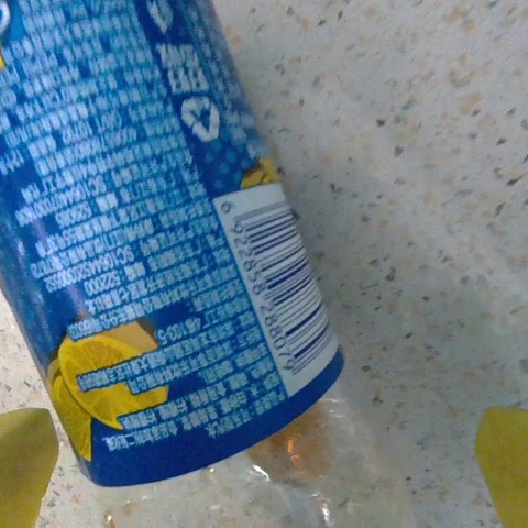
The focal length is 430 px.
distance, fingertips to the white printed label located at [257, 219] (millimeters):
49
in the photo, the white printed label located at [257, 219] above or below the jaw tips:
above
